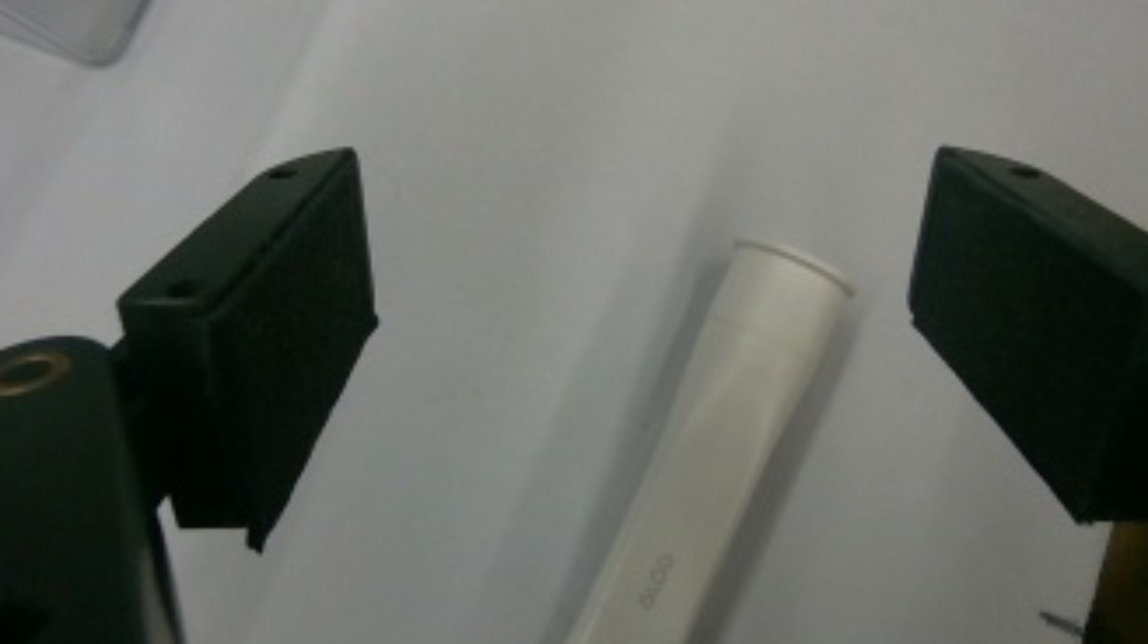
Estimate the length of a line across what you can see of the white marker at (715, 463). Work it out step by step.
Real span ≈ 2.1 cm
Opposite edges: (659, 439), (762, 483)
Span in the image = sqrt((762 - 659)^2 + (483 - 439)^2) = 112 px
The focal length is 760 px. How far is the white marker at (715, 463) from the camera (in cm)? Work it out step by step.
Distance from the camera = focal length * real span / span in the image = 760 * 2.1 / 112 = 14.2 cm
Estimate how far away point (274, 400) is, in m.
0.079
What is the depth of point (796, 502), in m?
0.158
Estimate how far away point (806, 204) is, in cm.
17.3
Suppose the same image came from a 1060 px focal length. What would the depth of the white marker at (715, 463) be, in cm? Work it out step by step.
Distance from the camera = focal length * real span / span in the image = 1060 * 2.1 / 112 = 19.9 cm
